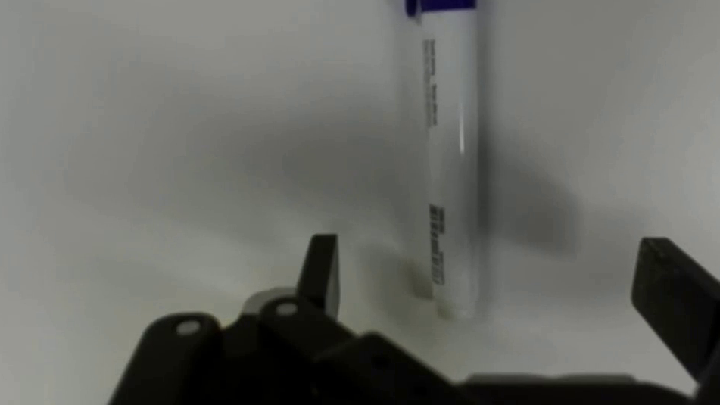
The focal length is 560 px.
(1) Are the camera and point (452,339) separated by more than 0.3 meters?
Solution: no
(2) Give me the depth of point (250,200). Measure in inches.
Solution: 7.1 inches
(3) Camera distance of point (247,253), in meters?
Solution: 0.185 meters
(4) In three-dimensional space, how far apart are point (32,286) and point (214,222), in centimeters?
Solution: 6.7 centimeters
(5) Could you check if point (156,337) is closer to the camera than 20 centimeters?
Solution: yes
